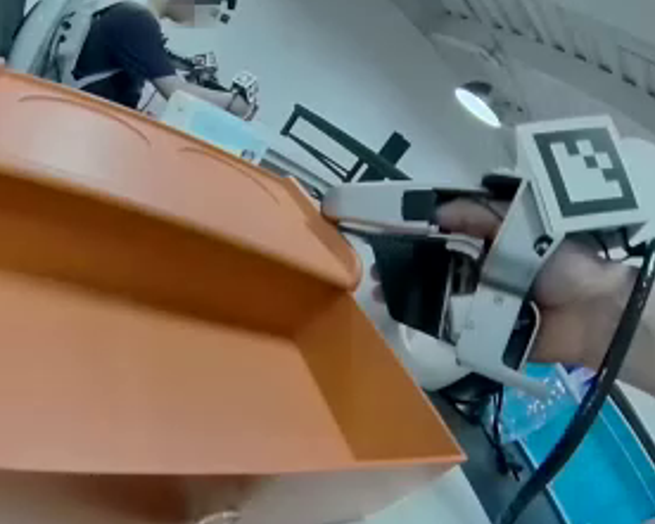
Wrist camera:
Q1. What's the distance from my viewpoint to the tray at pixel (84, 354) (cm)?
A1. 12.7

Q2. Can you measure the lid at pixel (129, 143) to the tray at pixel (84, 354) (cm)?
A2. 12.7

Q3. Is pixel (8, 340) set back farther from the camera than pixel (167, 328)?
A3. No

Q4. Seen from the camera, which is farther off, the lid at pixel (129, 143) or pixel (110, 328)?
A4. lid at pixel (129, 143)

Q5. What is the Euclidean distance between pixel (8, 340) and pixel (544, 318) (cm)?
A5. 27.6

